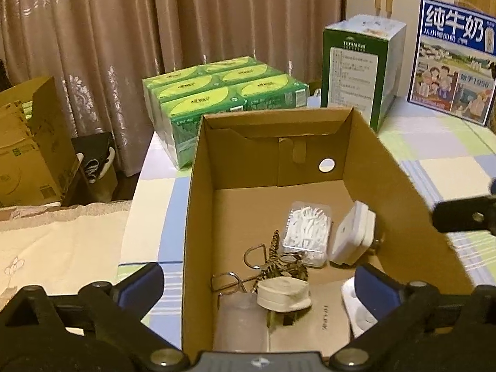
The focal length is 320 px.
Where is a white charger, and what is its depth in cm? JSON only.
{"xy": [353, 238], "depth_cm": 32.7}
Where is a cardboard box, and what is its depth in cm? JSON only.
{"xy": [363, 47], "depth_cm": 49.9}
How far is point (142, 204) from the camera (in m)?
0.461
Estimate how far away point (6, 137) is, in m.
0.756
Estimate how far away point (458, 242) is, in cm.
38.2
